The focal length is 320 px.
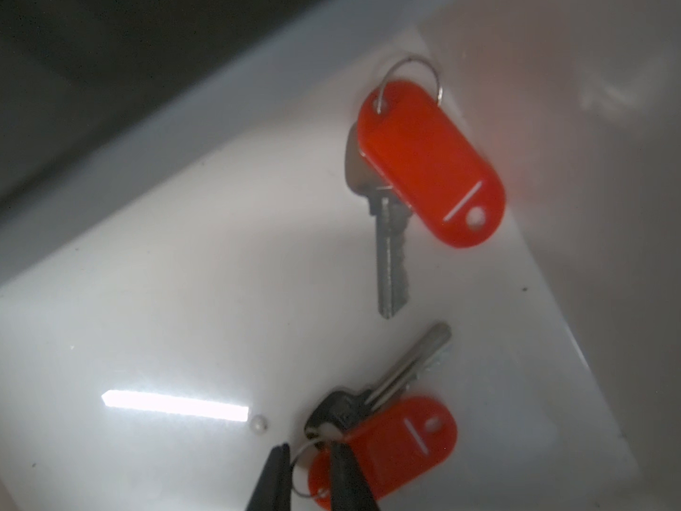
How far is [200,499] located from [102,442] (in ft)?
0.12

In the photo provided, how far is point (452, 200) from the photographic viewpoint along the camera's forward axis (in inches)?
3.66

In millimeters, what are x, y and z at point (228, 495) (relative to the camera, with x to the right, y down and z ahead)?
(-37, 74, 97)

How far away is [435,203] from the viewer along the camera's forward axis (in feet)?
0.30

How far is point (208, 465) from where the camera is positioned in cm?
9.7

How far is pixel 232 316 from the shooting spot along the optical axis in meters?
0.10

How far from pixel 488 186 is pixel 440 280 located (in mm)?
28

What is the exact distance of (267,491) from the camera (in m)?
0.07

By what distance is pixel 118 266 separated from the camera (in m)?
0.09

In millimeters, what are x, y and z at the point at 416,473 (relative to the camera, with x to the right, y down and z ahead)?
(22, 61, 96)

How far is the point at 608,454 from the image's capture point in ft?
0.35

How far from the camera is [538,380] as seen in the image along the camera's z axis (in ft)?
0.34

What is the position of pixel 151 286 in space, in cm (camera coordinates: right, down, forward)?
(-6.0, 0.9, 9.4)

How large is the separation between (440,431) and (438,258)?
0.05 m

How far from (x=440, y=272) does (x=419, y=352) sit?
2.4 cm

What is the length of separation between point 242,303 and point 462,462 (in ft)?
0.27

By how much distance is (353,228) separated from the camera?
0.321 ft

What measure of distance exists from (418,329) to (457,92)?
65mm
